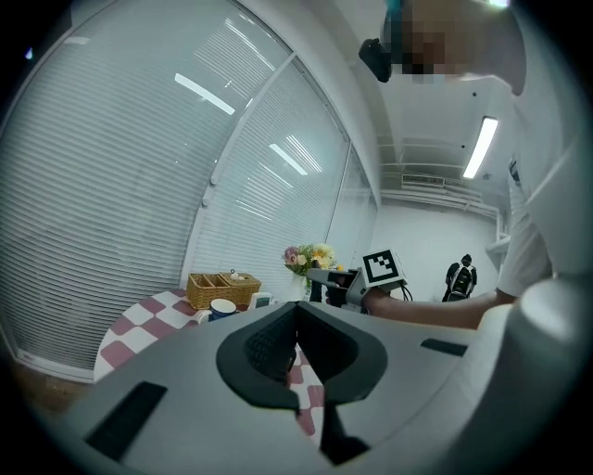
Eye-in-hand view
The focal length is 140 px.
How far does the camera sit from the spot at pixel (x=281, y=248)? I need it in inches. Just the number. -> 36.0
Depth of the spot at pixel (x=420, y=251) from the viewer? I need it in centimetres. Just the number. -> 249.3
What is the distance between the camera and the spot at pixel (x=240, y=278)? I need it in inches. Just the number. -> 23.7
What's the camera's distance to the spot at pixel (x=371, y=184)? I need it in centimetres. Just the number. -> 219.9
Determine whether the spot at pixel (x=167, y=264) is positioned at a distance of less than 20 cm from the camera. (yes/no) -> no
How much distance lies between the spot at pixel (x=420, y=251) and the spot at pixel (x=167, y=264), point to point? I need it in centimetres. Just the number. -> 386.5
